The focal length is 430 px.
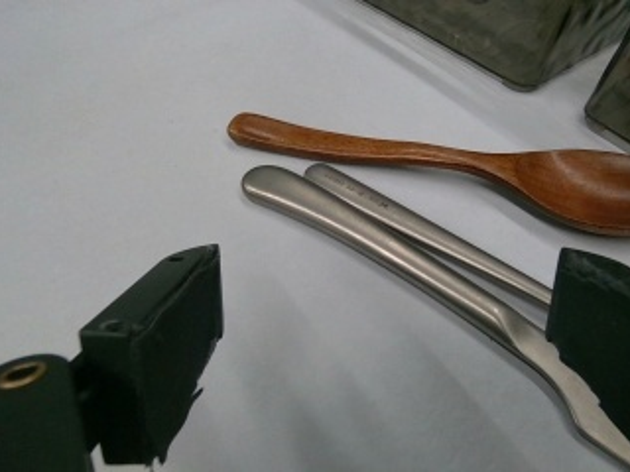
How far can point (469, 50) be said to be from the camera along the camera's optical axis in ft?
0.704

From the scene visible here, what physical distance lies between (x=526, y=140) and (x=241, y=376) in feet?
0.501

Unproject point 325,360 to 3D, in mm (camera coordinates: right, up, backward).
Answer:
(3, -37, -127)

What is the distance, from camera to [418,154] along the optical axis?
0.167 metres

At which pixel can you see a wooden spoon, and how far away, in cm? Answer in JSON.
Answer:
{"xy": [518, 177], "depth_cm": 15.5}

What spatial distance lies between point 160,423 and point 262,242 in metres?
0.092

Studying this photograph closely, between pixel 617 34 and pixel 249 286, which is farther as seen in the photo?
pixel 617 34

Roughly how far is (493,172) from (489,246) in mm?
30

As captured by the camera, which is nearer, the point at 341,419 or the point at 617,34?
the point at 341,419

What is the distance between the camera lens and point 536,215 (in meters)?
0.157

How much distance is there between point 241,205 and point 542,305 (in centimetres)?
11.2

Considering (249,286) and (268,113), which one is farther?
(268,113)

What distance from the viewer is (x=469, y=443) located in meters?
0.111

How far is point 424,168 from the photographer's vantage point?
17.4cm

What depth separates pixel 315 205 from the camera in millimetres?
158

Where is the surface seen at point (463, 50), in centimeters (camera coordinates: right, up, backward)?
(7.8, 9.7, -21.8)

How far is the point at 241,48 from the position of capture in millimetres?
236

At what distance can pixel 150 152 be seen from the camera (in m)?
0.187
